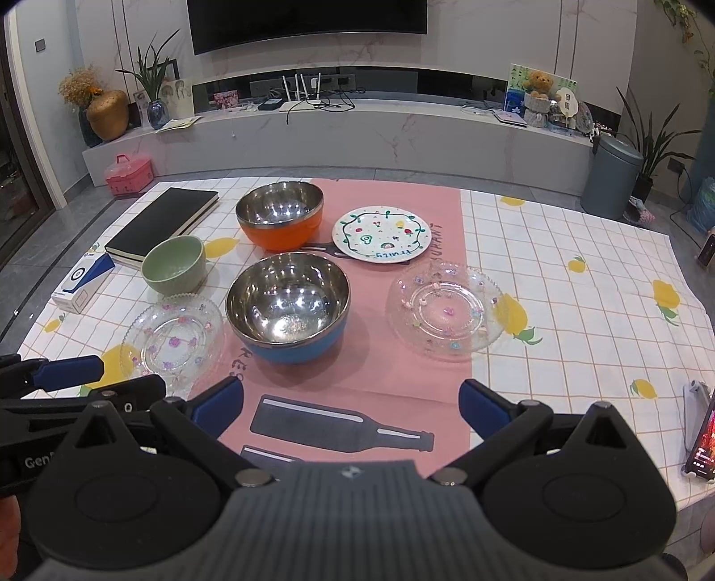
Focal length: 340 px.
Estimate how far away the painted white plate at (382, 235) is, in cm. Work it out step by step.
Actual span: about 14.6 cm
Edges: (331, 235), (431, 235)
Span in pixels = 431 - 331 = 100 px
Depth = focal length * actual span / span in pixels = 340 * 14.6 / 100 = 49.6 cm
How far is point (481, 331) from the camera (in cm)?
36.9
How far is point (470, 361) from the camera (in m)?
0.344
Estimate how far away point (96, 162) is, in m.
1.636
